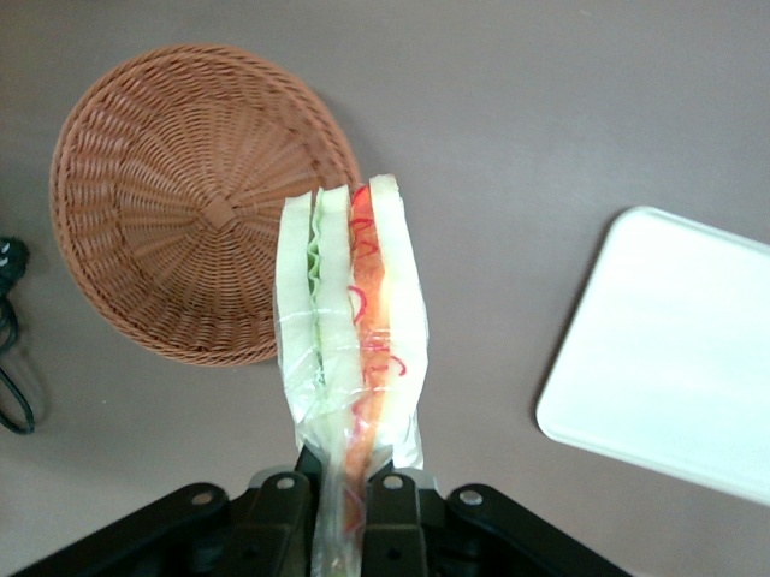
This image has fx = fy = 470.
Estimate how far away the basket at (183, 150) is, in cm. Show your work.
Real span ≈ 28.7 cm
Opposite edges: (124, 332), (258, 58)
Span in pixels = sqrt((258 - 124)^2 + (332 - 58)^2) = 305 px
Distance from the camera = focal length * real span / span in pixels = 470 * 28.7 / 305 = 44.2 cm
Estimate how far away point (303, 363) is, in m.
0.139
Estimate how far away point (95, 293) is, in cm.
44.7
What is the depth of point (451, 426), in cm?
52.6
